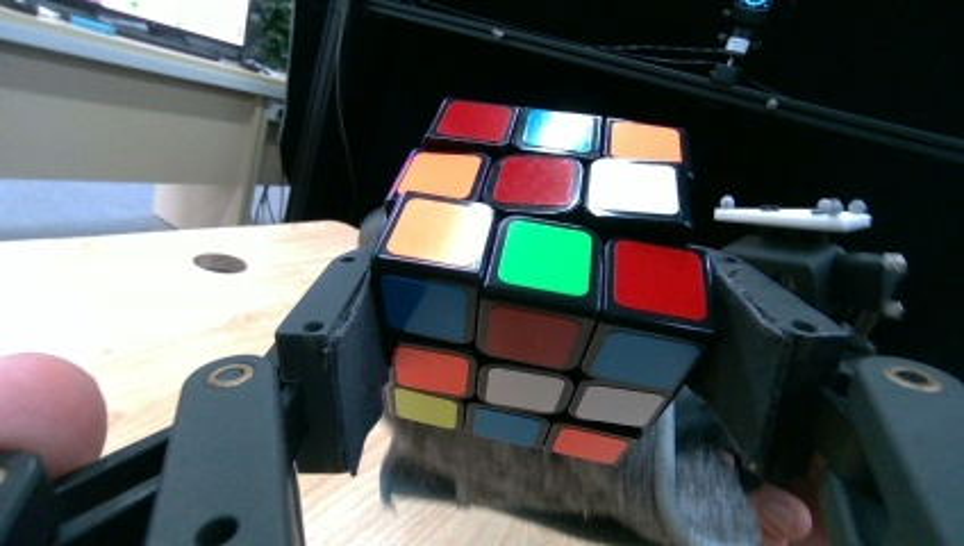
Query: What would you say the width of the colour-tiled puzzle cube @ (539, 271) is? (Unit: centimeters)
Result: It measures about 6.0 cm.
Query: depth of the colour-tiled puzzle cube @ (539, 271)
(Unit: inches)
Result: The colour-tiled puzzle cube @ (539, 271) sits about 3.4 in away.
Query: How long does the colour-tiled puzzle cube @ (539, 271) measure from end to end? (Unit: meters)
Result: 0.085 m.
